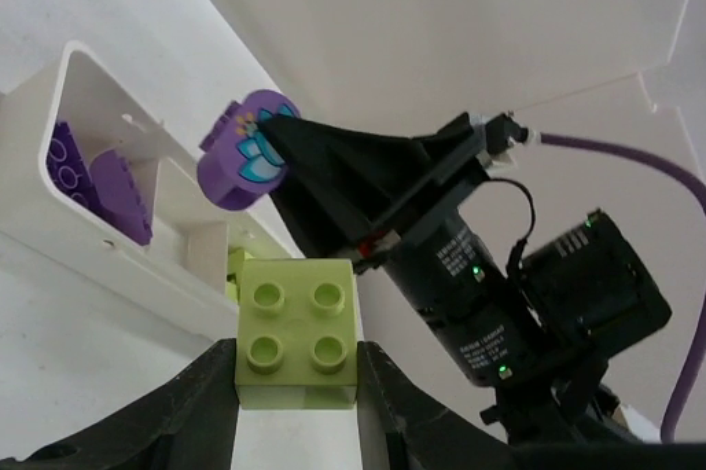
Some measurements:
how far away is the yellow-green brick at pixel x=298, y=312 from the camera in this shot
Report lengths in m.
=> 0.148 m
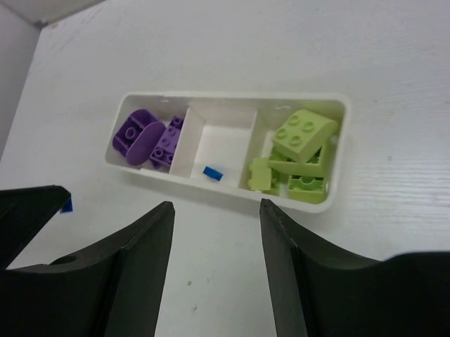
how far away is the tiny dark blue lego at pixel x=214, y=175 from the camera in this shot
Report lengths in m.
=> 0.311 m
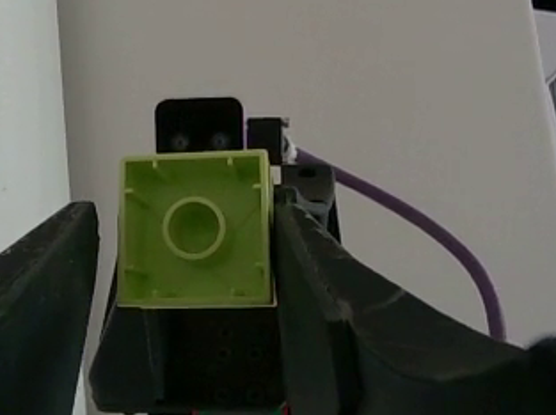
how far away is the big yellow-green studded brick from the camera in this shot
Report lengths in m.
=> 0.149 m
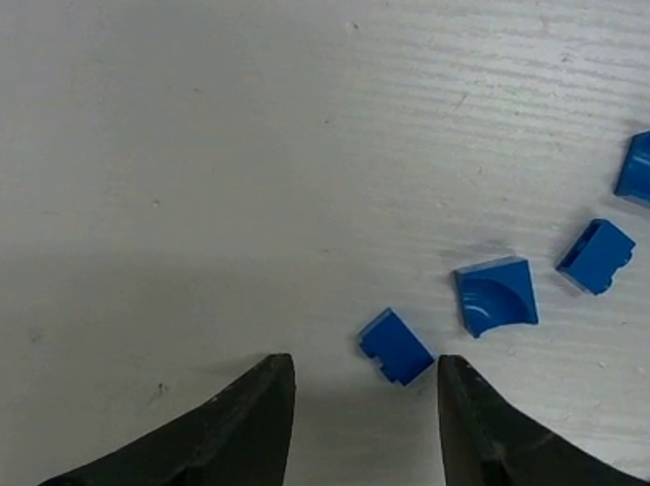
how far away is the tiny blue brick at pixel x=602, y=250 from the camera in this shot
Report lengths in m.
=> 0.149 m
